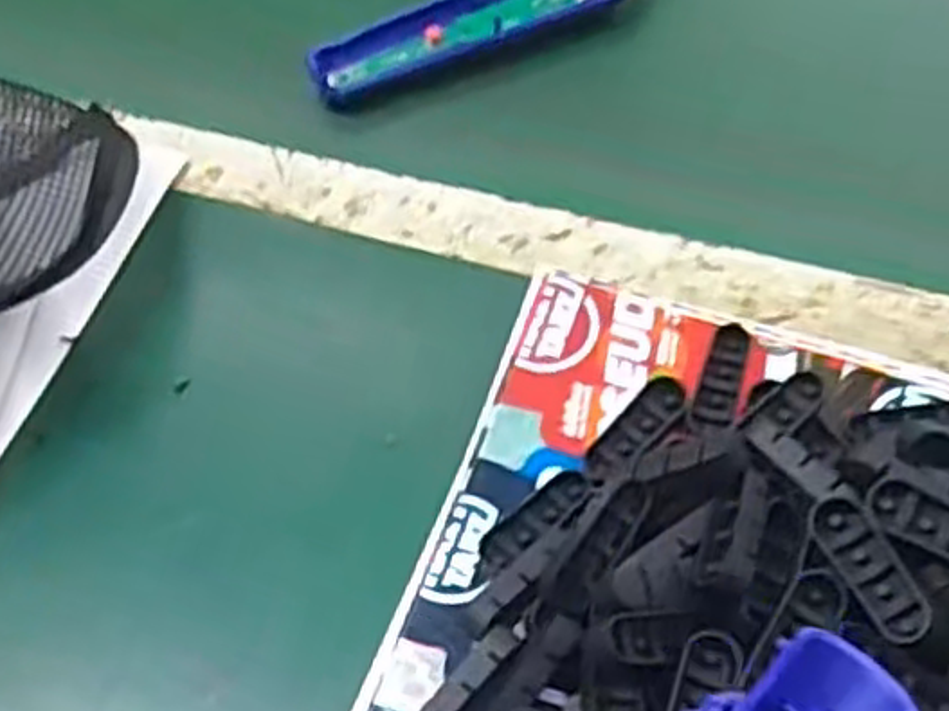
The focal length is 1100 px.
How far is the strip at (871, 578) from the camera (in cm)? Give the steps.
Endpoints: (822, 501), (919, 642)
Actual size ≈ 5.0 cm
Apparent size = √((919 − 822)² + (642 − 501)²) = 171 px
Depth = focal length × actual size / apparent size = 1100 × 5.0 / 171 = 32.2 cm
